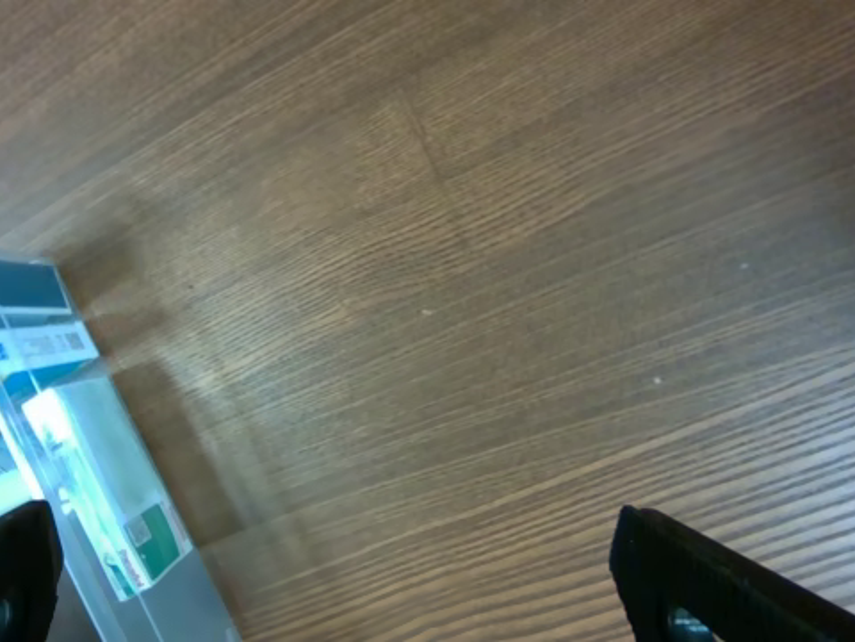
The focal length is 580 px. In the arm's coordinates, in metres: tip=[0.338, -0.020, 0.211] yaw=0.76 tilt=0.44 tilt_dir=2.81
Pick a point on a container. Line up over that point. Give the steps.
Container: pixel (57, 418)
Going straight down, the gripper lands at: (440, 366)
Offset right in the picture ≈ -0.198 m
Offset up in the picture ≈ -0.027 m
Picture right, in the arm's axes = (cos(yaw), sin(yaw)) = (cos(0.76), sin(0.76)) = (0.725, 0.689)
Picture up, in the arm's axes = (-sin(yaw), cos(yaw)) = (-0.689, 0.725)
Move = offset right * picture right + offset up * picture up = -0.198 * (0.725, 0.689) + (-0.027) * (-0.689, 0.725) = (-0.125, -0.156) m
Goal = tip + move = (0.338, -0.020) + (-0.125, -0.156) = (0.213, -0.176) m
Length of the move = sqrt((-0.125)^2 + (-0.156)^2) = 0.200 m
Already lined up (within 0.02 m)? 0.200 >= 0.02, so no
